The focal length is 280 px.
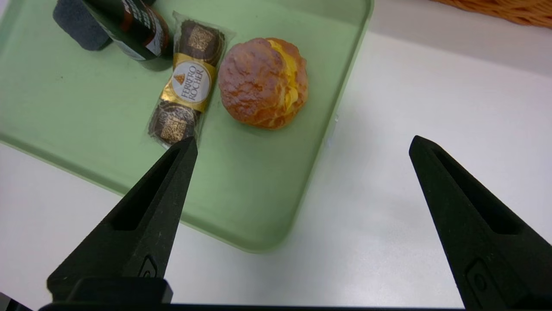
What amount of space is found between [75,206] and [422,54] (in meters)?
0.367

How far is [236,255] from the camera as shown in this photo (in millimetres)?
253

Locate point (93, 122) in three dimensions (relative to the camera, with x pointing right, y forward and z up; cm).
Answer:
(-19.2, 28.9, 3.6)

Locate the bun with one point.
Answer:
(262, 82)

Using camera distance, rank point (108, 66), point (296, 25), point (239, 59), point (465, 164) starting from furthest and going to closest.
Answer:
1. point (108, 66)
2. point (296, 25)
3. point (465, 164)
4. point (239, 59)

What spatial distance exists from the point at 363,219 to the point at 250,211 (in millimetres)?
99

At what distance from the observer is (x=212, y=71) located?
252mm

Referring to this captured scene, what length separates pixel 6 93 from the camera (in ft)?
1.011

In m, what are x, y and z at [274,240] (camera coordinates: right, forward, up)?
(-0.004, 0.249, -0.074)

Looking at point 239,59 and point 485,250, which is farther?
point 239,59

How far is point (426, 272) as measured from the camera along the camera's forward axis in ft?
0.751

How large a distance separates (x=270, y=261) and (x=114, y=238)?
0.193 metres

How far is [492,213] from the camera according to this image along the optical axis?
0.076 metres

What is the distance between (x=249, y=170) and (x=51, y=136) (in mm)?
219

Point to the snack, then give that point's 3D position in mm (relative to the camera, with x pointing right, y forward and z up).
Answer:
(186,82), at (-80, 241, 64)

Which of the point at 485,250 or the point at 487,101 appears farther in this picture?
the point at 487,101

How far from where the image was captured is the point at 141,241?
0.072m

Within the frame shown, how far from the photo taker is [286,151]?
10.08 inches

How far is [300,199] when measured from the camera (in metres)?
0.247
